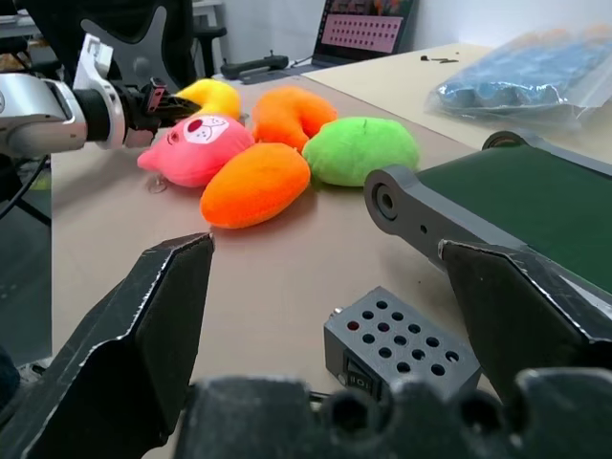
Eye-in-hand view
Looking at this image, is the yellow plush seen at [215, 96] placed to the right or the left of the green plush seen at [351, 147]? left
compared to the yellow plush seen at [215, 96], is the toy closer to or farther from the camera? closer
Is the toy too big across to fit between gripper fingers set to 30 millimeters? yes
